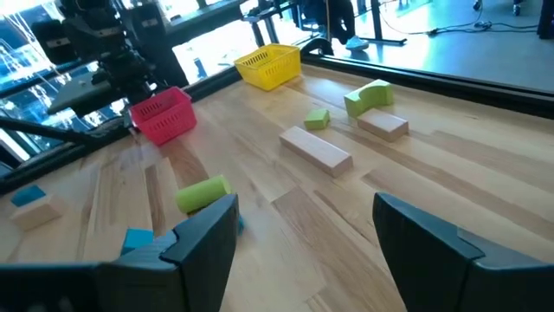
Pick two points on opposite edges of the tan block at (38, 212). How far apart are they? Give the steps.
Real span ≈ 3.7 cm
Endpoints: (33, 201), (43, 223)
Span in pixels = √((43 − 33)² + (223 − 201)²) = 24 px
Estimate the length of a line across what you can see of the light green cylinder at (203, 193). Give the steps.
Real span ≈ 6.5 cm
Endpoints: (177, 204), (228, 184)
Span in pixels = √((228 − 177)² + (204 − 184)²) = 55 px
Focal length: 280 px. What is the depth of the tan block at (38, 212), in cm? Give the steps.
Depth = focal length × real span / span in pixels = 280 × 3.7 / 24 = 43.2 cm
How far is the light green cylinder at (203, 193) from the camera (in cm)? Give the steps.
Depth = focal length × real span / span in pixels = 280 × 6.5 / 55 = 33.1 cm
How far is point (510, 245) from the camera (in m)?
0.199
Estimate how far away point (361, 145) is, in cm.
34.5
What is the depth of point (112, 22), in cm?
46.5
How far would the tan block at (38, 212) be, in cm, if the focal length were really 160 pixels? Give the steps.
Depth = focal length × real span / span in pixels = 160 × 3.7 / 24 = 24.7 cm
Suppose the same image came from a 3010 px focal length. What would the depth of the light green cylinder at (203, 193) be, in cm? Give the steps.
Depth = focal length × real span / span in pixels = 3010 × 6.5 / 55 = 355.7 cm
